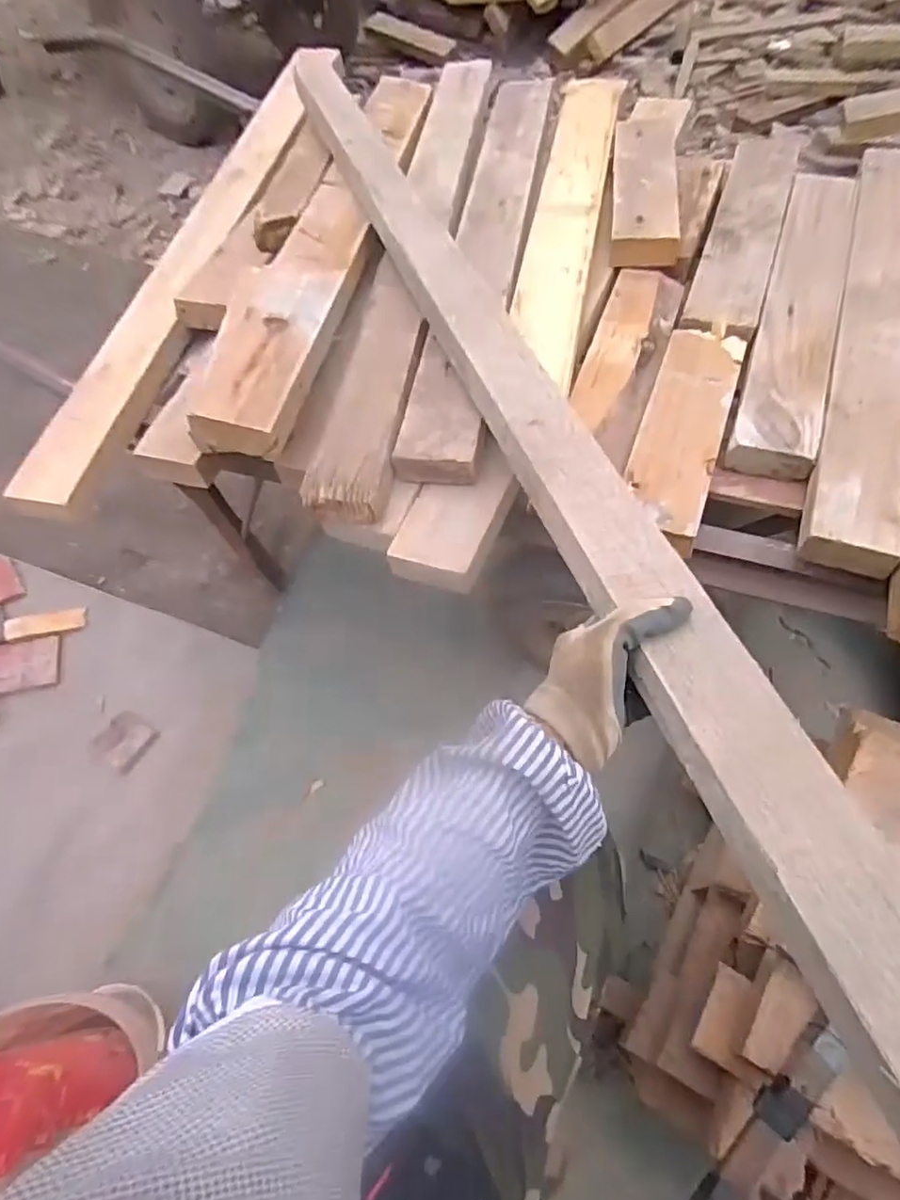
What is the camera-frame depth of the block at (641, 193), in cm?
85.0
